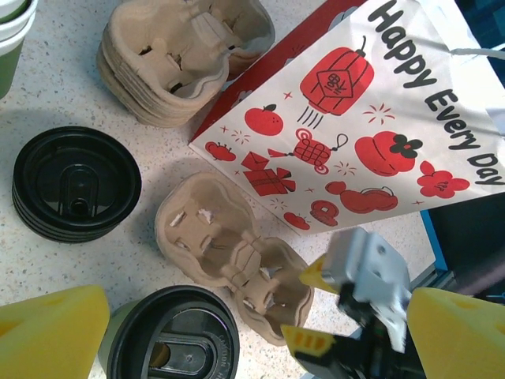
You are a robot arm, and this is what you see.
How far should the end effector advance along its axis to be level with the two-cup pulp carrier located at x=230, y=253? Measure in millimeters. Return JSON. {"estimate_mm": 192}
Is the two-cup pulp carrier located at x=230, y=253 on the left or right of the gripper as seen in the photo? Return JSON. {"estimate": "left"}
